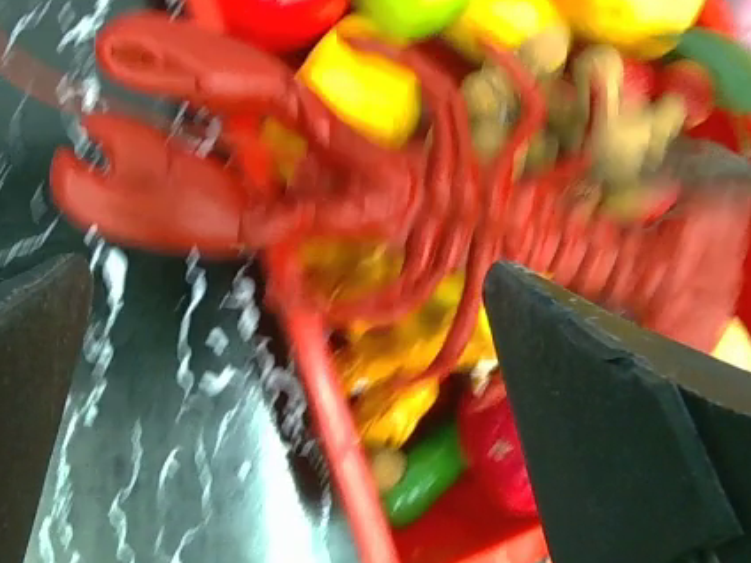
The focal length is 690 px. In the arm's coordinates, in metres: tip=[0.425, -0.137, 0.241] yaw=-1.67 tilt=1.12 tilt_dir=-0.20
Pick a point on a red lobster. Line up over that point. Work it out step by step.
Red lobster: pixel (457, 213)
Where the gripper would land: (199, 328)
Gap right in the image ≈ 0.090 m
Gap up in the image ≈ 0.042 m
Image right, in the arm's axes = (cos(yaw), sin(yaw)) = (cos(-1.67), sin(-1.67)) = (-0.099, -0.995)
Image up, in the arm's axes = (-sin(yaw), cos(yaw)) = (0.995, -0.099)
Move = gap right × image right + gap up × image up = 0.090 × (-0.099, -0.995) + 0.042 × (0.995, -0.099) = (0.033, -0.094) m
Goal = tip + move = (0.425, -0.137) + (0.033, -0.094) = (0.458, -0.231) m
Length of the move = √(0.033² + (-0.094)²) = 0.100 m
Lined up before moving (within 0.02 m)? 0.100 ≥ 0.02, so no
